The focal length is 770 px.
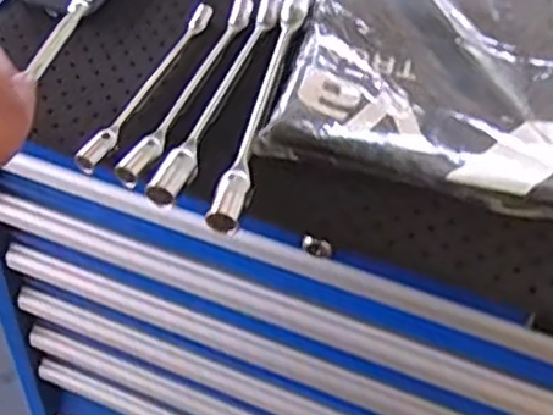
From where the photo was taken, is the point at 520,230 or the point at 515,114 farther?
the point at 515,114

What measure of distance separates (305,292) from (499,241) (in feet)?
0.586

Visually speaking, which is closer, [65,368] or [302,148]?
[302,148]

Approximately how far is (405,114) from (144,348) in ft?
1.299

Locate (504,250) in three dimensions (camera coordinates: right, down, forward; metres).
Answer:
(0.146, 0.027, 0.532)

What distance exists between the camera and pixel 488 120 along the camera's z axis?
1.973 feet

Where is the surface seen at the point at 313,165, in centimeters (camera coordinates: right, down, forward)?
(2.5, -3.1, 55.7)

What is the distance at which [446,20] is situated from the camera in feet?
2.124

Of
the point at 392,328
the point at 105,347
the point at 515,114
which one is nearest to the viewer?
the point at 515,114

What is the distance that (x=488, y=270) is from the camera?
1.716 ft

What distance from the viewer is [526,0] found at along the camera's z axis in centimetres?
67.8

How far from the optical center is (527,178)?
1.808ft

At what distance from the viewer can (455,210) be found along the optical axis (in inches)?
21.57

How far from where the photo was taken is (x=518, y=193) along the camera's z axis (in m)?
0.547

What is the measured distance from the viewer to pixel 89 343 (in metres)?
0.850

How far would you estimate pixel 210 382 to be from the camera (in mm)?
846

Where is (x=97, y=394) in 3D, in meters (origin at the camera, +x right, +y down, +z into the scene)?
(-0.223, 0.230, 0.950)

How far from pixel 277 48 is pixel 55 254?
0.982 ft

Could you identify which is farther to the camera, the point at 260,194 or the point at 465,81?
the point at 465,81

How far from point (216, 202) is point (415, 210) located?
141mm

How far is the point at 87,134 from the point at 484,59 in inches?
12.49

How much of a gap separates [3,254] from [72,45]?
249 millimetres

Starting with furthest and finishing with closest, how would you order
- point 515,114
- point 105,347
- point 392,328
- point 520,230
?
1. point 105,347
2. point 392,328
3. point 515,114
4. point 520,230
